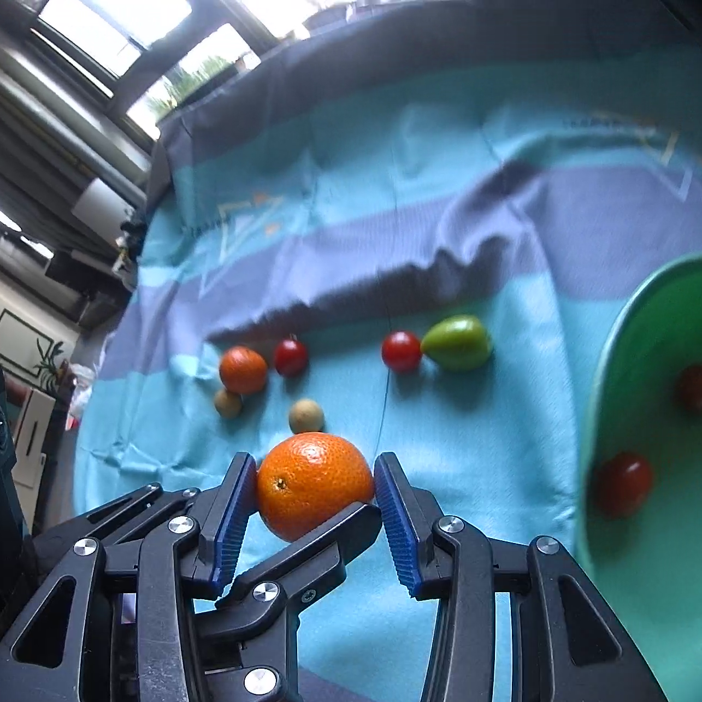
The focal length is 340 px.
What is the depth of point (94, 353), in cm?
176.2
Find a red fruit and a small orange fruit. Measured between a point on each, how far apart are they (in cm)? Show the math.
Red fruit: at (401, 348), depth ≈ 21.4 cm
Small orange fruit: at (240, 368), depth ≈ 27.3 cm
Gap in the image plane ≈ 11.8 cm
Depth gap = 27.3 − 21.4 = 5.9 cm
Distance = √(gap in the image plane² + depth gap²) = √(11.8² + 5.9²) = 13.2 cm
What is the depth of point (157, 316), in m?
0.459
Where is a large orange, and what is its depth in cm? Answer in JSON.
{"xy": [313, 474], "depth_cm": 10.8}
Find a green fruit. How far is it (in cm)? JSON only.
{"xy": [459, 341], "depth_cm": 18.4}
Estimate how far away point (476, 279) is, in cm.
19.9
